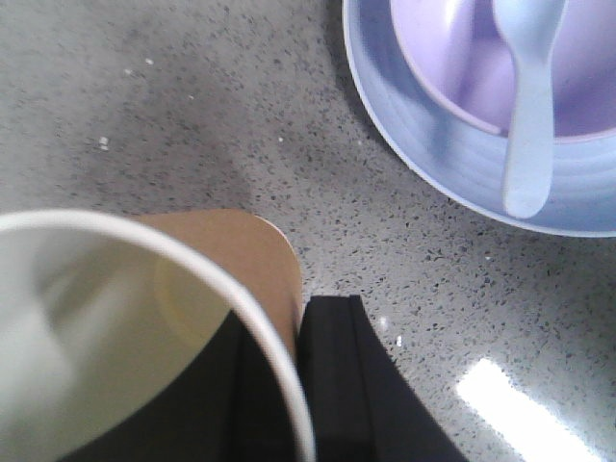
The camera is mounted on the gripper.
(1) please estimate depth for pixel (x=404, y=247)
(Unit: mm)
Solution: 260mm
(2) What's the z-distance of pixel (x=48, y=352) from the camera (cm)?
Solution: 12.9cm
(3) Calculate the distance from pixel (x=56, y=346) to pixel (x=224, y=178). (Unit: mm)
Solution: 159mm
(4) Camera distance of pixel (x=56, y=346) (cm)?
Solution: 13.1cm
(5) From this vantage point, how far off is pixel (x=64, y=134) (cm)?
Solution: 29.6cm
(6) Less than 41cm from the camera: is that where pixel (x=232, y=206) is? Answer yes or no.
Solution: yes
